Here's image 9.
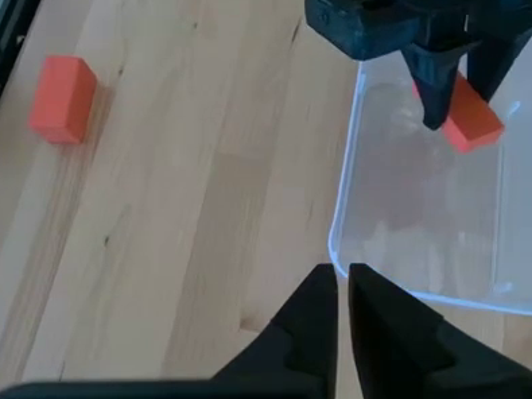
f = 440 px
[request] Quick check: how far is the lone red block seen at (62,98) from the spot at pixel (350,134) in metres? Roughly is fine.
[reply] 0.23 m
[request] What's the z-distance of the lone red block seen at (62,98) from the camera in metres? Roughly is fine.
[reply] The camera is 0.35 m from the lone red block seen at (62,98).
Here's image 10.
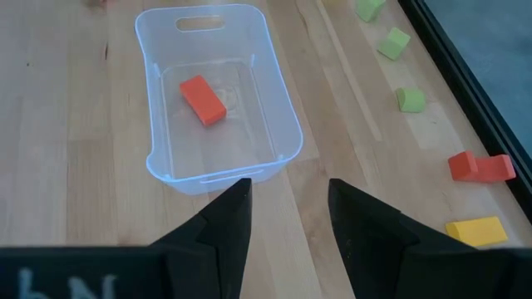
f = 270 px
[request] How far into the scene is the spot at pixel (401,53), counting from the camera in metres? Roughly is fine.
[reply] About 0.43 m from the camera.
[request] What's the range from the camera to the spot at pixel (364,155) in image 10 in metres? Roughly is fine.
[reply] Somewhere near 0.35 m.
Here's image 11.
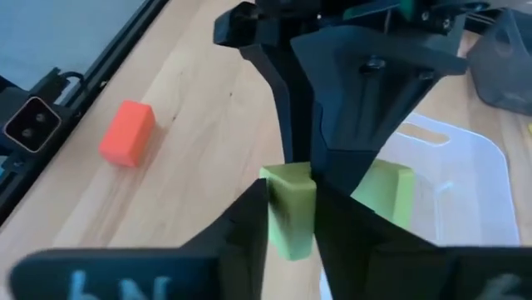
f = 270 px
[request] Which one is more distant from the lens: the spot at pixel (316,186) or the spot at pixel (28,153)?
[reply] I'd go with the spot at pixel (28,153).
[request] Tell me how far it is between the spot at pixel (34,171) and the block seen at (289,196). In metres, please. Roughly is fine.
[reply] roughly 0.29 m
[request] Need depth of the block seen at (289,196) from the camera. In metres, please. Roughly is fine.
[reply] I'd say 0.09 m.
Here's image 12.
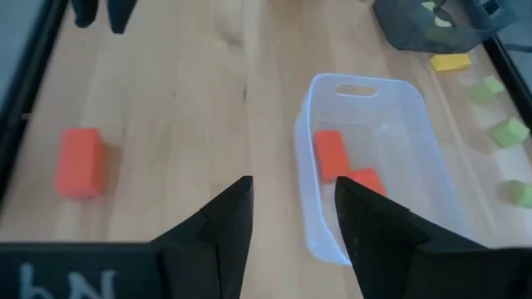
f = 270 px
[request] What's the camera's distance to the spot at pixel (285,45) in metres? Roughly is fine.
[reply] Close to 0.41 m.
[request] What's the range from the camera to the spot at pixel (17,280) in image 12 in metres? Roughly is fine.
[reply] About 0.04 m.
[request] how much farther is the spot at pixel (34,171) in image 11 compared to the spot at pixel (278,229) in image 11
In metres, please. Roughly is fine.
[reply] Estimated 0.16 m.
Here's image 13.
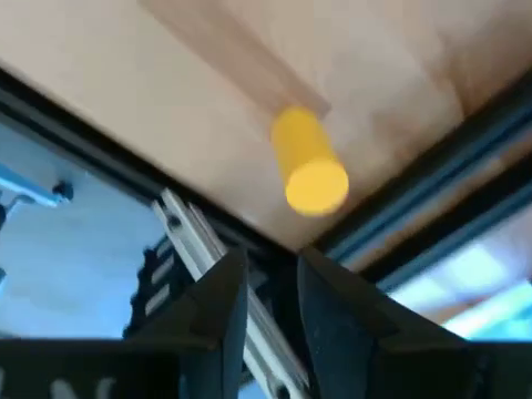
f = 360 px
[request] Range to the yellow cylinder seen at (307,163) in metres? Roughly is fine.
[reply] That's 0.16 m.
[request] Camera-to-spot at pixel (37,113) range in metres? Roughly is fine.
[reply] Close to 0.19 m.
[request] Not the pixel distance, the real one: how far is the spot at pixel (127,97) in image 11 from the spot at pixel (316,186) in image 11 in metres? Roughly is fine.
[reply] My estimate is 0.30 m.
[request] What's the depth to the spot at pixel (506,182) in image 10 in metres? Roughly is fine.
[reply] Around 0.36 m.
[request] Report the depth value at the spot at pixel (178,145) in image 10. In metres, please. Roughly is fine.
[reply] That's 0.32 m.
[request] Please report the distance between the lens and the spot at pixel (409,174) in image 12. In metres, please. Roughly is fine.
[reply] 0.36 m from the camera.
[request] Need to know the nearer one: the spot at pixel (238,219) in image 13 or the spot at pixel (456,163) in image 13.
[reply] That would be the spot at pixel (456,163) in image 13.
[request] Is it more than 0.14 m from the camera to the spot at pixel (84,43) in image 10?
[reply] Yes.
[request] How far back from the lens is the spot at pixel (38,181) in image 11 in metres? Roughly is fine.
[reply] Looks like 0.27 m.
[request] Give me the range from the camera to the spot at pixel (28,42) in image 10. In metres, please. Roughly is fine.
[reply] Estimated at 0.34 m.
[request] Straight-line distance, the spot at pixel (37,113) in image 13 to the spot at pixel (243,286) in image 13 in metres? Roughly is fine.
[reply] They're about 0.18 m apart.
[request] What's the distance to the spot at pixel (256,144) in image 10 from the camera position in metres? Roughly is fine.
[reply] The camera is 0.33 m from the spot at pixel (256,144) in image 10.
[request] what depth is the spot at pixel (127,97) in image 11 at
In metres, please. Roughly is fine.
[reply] 0.32 m or so.
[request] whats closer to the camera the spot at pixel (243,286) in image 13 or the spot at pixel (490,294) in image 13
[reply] I'd say the spot at pixel (243,286) in image 13.
